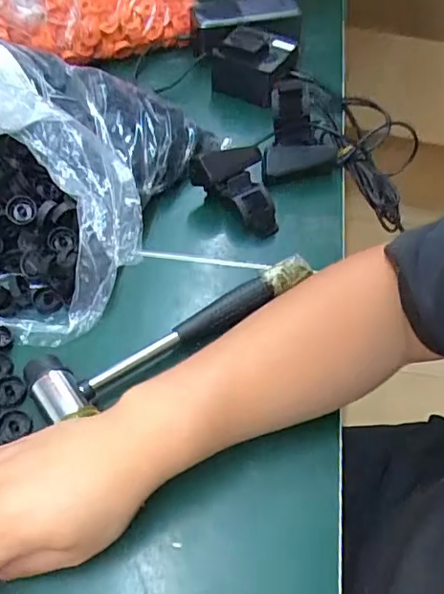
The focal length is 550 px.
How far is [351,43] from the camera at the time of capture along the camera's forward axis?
1163mm

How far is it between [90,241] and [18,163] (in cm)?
13.5

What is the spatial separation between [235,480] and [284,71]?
1.498 feet

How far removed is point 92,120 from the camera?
0.504 meters

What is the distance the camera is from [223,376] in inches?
13.50

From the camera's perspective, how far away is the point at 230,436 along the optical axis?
1.129ft

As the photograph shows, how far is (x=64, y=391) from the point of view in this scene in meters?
0.377

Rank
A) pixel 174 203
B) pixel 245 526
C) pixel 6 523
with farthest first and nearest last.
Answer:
pixel 174 203 > pixel 245 526 > pixel 6 523

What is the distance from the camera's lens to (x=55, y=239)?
0.489 metres

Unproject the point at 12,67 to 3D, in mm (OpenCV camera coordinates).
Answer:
(-187, -203, 489)

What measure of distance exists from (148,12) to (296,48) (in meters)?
0.192

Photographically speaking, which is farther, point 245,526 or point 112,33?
point 112,33

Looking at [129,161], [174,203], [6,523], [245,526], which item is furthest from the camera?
[174,203]

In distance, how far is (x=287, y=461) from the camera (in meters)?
0.382

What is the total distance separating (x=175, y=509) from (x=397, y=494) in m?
0.240

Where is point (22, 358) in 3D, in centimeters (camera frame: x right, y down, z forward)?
(-16.0, 5.0, 42.4)

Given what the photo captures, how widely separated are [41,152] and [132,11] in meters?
0.294

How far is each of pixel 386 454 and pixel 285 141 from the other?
325mm

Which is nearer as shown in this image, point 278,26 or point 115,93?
point 115,93

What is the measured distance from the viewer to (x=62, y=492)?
29.9 cm

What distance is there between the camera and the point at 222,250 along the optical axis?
50.9 centimetres

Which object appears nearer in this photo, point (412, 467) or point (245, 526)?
point (245, 526)

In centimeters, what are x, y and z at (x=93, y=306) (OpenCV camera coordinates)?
(-10.6, 0.8, 44.2)
